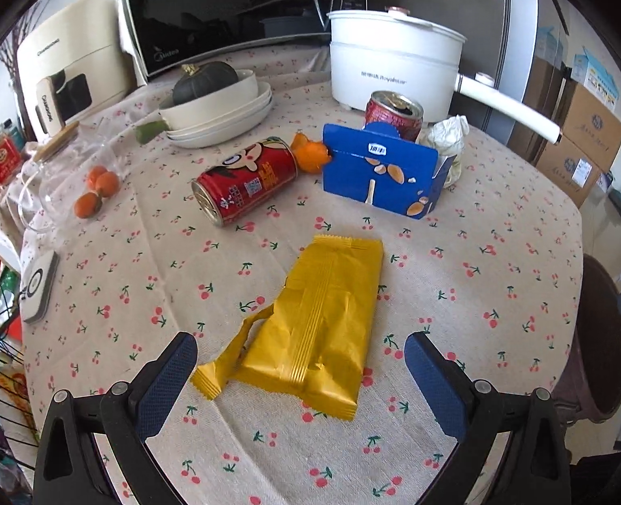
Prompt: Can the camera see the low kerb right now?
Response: No

Prompt: At which pixel can you see the cherry-print tablecloth, and how far away, in meters?
Response: (492, 253), 0.172 m

Prompt: How long would a straight line from the point at (142, 244) to the point at (364, 156) be?
Response: 0.210 m

